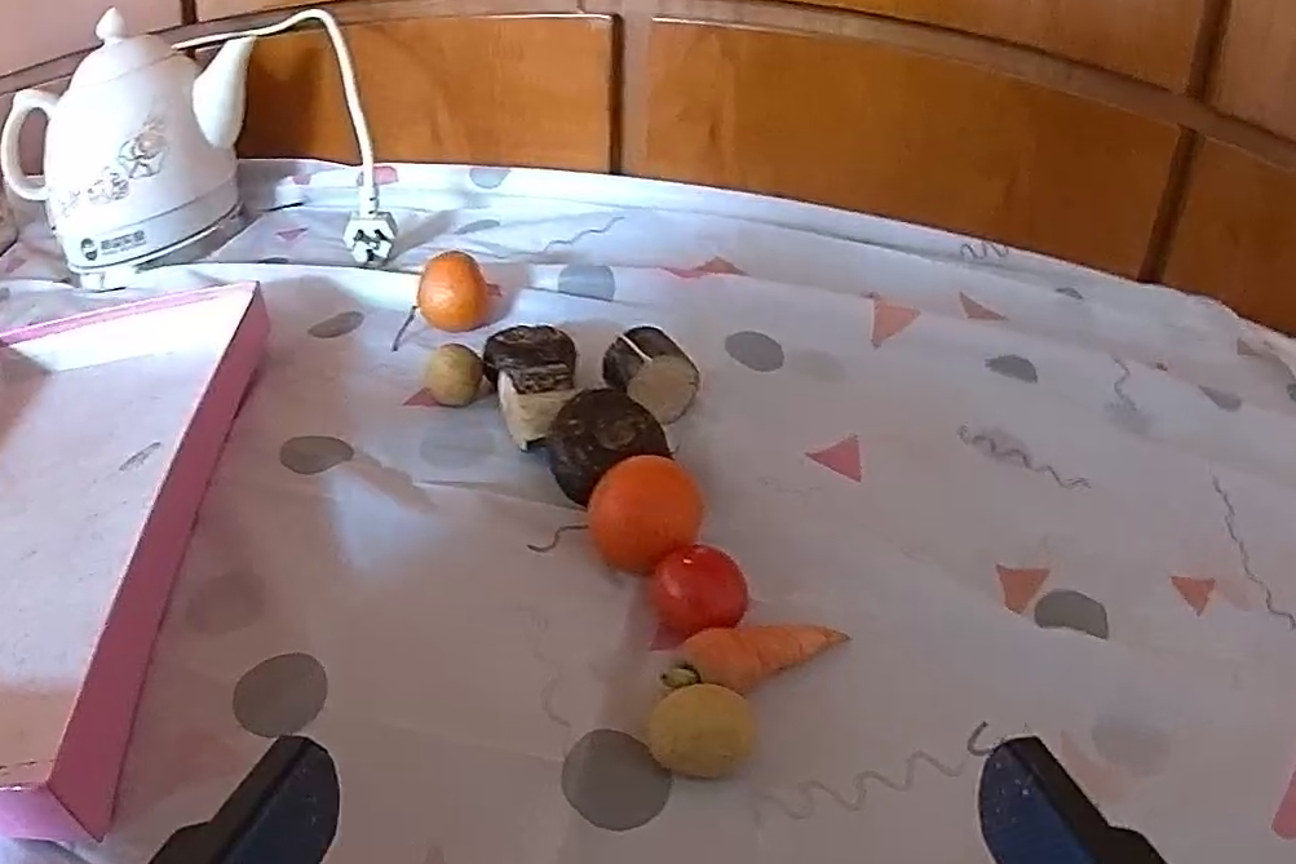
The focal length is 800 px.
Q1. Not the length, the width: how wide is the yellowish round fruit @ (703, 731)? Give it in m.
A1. around 0.030m

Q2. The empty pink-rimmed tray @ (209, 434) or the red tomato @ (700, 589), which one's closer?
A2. the red tomato

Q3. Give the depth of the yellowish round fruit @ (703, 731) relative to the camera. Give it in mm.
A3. around 203mm

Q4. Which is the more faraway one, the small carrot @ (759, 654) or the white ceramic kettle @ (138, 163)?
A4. the white ceramic kettle

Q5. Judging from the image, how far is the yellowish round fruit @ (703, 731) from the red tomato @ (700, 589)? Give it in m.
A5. around 0.051m

